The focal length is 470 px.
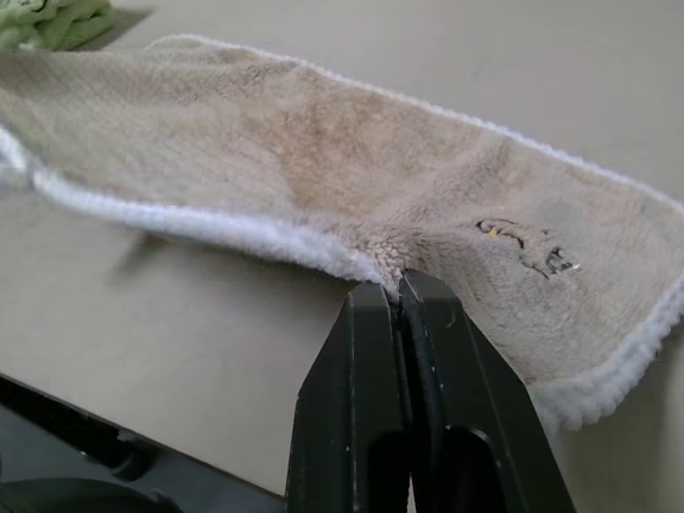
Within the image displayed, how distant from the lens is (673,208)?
0.176 meters

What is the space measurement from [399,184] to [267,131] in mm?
63

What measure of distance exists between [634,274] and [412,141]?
102 millimetres

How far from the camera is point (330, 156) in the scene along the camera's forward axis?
196mm

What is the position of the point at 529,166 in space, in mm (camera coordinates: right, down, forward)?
(78, -37, 195)

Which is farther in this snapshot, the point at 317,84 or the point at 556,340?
the point at 317,84

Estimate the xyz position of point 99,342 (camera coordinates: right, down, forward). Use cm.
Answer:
(-11.2, 4.0, 21.5)

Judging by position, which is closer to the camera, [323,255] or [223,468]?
[323,255]

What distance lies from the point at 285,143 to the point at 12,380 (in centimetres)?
16.6

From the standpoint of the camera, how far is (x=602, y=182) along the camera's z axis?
0.187 meters

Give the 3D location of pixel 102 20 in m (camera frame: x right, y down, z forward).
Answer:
(-0.238, -0.235, 0.467)

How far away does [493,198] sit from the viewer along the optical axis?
177 mm

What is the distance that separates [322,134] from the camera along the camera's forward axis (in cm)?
20.4

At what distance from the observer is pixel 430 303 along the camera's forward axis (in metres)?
0.076

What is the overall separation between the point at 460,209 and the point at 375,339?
0.111m

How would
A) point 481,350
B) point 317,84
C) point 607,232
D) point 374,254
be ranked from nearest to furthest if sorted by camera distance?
point 481,350 < point 374,254 < point 607,232 < point 317,84

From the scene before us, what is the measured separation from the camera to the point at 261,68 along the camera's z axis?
0.234 m

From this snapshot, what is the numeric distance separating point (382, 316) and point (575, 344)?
3.07 inches

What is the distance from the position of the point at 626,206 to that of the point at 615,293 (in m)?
0.052

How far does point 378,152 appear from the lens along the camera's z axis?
20.0cm

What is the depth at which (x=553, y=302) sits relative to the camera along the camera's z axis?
0.135m

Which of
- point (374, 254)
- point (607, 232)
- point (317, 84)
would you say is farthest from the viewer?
point (317, 84)

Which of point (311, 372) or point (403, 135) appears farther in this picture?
point (403, 135)
